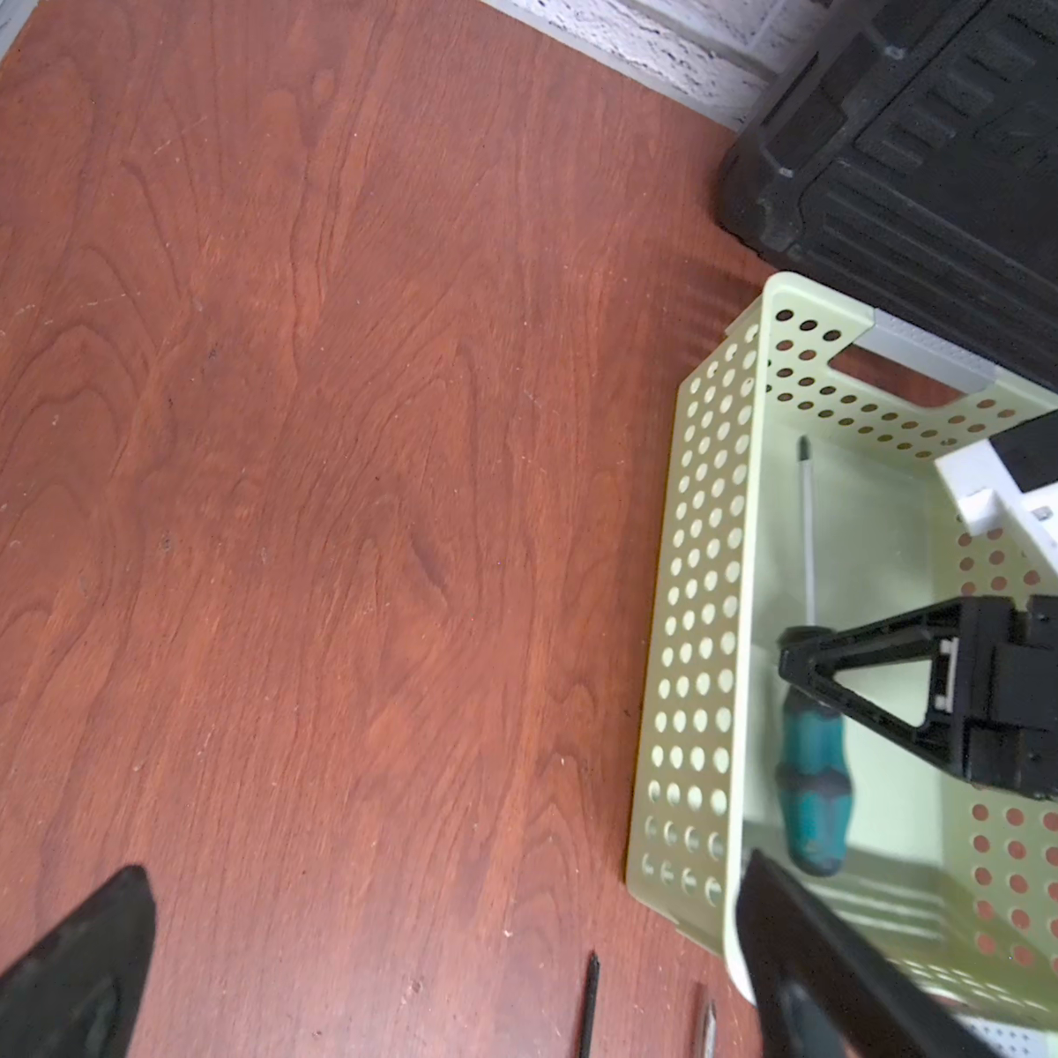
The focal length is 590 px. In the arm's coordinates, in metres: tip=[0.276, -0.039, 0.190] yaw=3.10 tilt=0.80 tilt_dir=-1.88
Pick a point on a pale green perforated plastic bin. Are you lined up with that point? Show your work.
Pale green perforated plastic bin: pixel (995, 890)
Spot straight below the gripper: (347, 779)
Gap right in the image: about 0.322 m
Gap up in the image: about -0.054 m
Image right, in the arm's axes = (cos(yaw), sin(yaw)) = (cos(3.10), sin(3.10)) = (-0.999, 0.042)
Image up, in the arm's axes = (-sin(yaw), cos(yaw)) = (-0.042, -0.999)
Move = gap right * image right + gap up * image up = 0.322 * (-0.999, 0.042) + (-0.054) * (-0.042, -0.999) = (-0.319, 0.067) m
New position = tip + move = (0.276, -0.039) + (-0.319, 0.067) = (-0.043, 0.028) m
Distance to move = sqrt((-0.319)^2 + 0.067^2) = 0.326 m
Lined up (within 0.02 m)? 0.326 >= 0.02, so no
